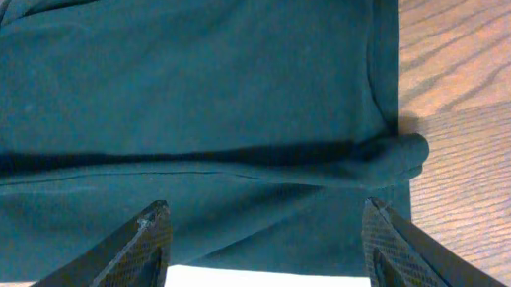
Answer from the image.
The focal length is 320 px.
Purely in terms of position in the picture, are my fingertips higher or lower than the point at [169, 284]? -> higher
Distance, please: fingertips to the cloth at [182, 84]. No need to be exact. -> approximately 21 centimetres
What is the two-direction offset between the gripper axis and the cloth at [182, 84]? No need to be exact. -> left: 7 centimetres; down: 3 centimetres
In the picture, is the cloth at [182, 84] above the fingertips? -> yes
